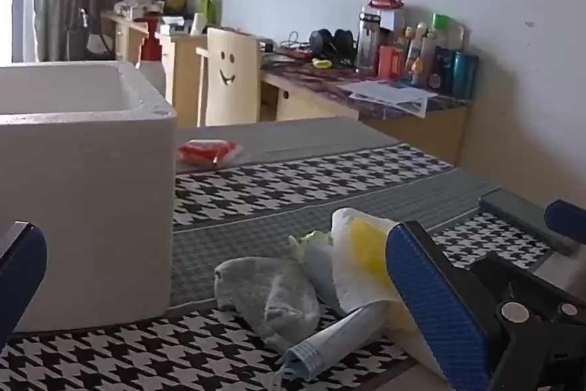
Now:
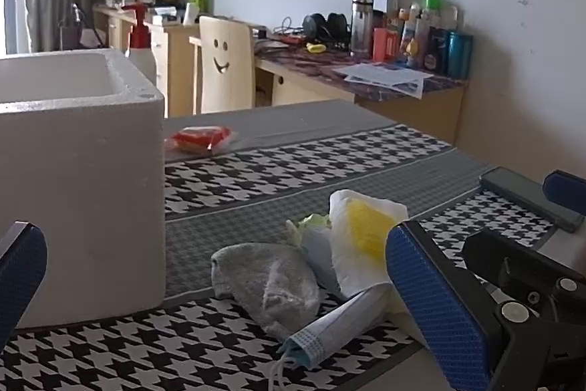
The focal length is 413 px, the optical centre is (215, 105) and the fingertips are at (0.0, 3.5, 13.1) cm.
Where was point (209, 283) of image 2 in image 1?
[212, 294]
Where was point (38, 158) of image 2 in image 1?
[52, 169]
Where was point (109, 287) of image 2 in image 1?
[115, 295]
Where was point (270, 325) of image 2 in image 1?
[270, 337]
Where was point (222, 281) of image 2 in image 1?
[224, 292]
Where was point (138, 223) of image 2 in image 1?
[147, 235]
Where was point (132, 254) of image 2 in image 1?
[139, 265]
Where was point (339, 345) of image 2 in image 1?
[337, 358]
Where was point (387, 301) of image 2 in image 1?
[386, 317]
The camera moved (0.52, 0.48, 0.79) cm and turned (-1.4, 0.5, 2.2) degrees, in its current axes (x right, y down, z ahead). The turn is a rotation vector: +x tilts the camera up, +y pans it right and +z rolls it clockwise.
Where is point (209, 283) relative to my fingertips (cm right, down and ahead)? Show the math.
Same point in image 1: (212, 294)
Lens distortion: too large to triangulate
Estimated depth ≈ 30.5 cm
Right of the camera ≈ -0.5 cm
Down from the camera ≈ 14.0 cm
From the fingertips = (right, down, depth) - fingertips = (-0.5, 14.0, 30.5) - (0.0, 3.5, 13.1) = (-0.5, 10.5, 17.4) cm
Between the fingers? no
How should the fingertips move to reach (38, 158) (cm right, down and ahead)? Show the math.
Same point in image 1: (52, 169)
Lens distortion: too large to triangulate
Estimated depth ≈ 20.6 cm
Right of the camera ≈ -9.5 cm
Down from the camera ≈ 2.8 cm
From the fingertips = (right, down, depth) - fingertips = (-9.5, 2.8, 20.6) - (0.0, 3.5, 13.1) = (-9.5, -0.7, 7.5) cm
Between the fingers? no
